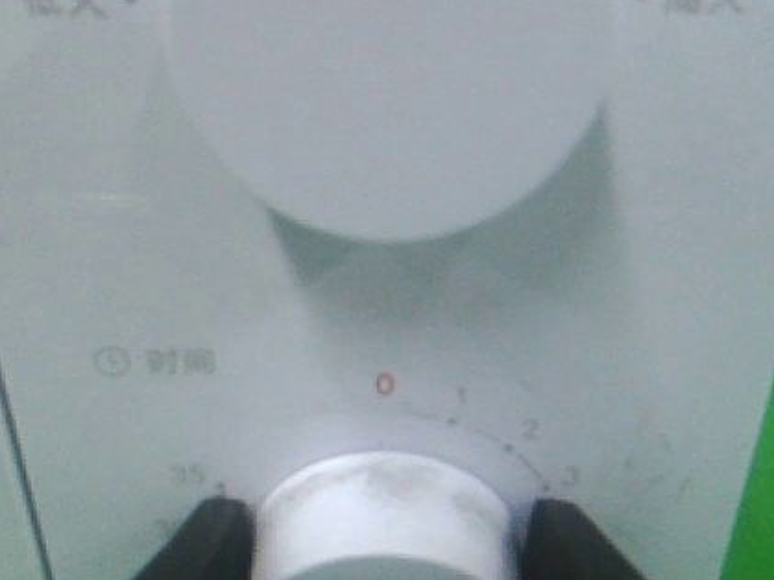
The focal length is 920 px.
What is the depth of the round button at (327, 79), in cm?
7.6
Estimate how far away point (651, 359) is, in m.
0.111
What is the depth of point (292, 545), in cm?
11.0
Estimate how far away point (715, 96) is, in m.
0.095
